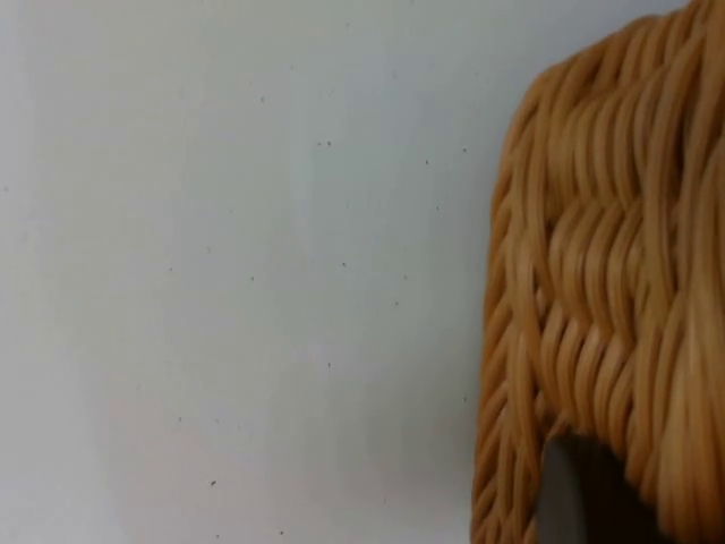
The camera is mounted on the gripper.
<question>the depth at point x=16, y=506?</question>
<answer>157 millimetres.</answer>
<question>Say the depth of point x=13, y=76.</question>
<answer>144 millimetres.</answer>
<question>Give an estimate of the distance between point x=683, y=465 and point x=580, y=445.</question>
<answer>18 millimetres.</answer>
<question>Given point x=99, y=65 and point x=683, y=465, return the one closer to the camera.</question>
<answer>Point x=683, y=465.</answer>
<question>How far off is point x=591, y=510 from whoever took this picture?</question>
<answer>93 millimetres.</answer>
<question>point x=580, y=445 or point x=0, y=269 nearer to camera</question>
<answer>Point x=580, y=445.</answer>
<question>How long would a straight line from point x=13, y=76 to point x=0, y=269 be?</question>
<answer>40 millimetres.</answer>
